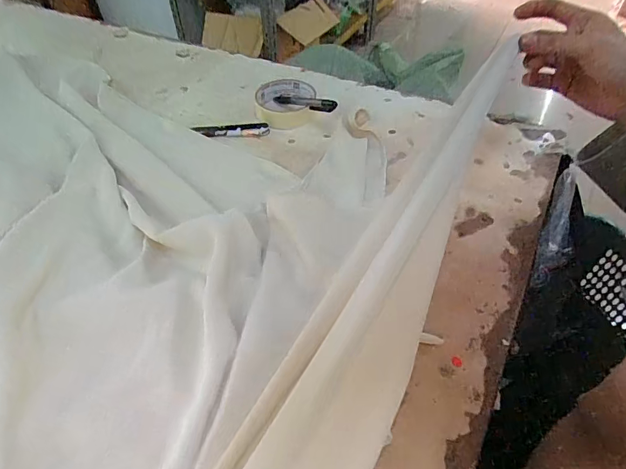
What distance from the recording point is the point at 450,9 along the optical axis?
250.3 centimetres

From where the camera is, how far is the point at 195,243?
355 millimetres

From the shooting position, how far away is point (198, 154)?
0.497 metres

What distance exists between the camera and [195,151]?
503 mm

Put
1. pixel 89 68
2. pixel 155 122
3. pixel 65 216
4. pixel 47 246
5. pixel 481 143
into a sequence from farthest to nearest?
1. pixel 89 68
2. pixel 155 122
3. pixel 481 143
4. pixel 65 216
5. pixel 47 246

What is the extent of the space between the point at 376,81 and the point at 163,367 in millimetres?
943

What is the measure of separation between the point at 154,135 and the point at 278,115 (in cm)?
16.3

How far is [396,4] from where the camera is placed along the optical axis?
1.987m

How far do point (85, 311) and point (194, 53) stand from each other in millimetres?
513

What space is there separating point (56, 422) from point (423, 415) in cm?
25.4

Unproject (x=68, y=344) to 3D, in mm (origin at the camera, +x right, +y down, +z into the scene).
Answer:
(-183, 83, 305)

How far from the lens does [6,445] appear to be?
267 mm

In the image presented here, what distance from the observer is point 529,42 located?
36.0 centimetres

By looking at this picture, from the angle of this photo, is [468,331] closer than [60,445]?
No

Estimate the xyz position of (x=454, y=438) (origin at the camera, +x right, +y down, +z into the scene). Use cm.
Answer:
(9.7, 14.0, 27.9)

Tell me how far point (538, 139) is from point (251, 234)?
364mm

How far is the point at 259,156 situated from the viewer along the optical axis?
1.627 ft

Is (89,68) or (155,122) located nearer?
(155,122)

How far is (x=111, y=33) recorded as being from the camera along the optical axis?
75.3cm

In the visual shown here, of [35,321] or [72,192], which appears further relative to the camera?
[72,192]

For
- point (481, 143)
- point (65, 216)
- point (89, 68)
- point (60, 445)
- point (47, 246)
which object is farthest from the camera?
point (89, 68)

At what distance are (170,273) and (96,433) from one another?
12.6cm

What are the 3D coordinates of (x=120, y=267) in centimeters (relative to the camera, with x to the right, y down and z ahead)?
(-17.0, 2.9, 35.9)
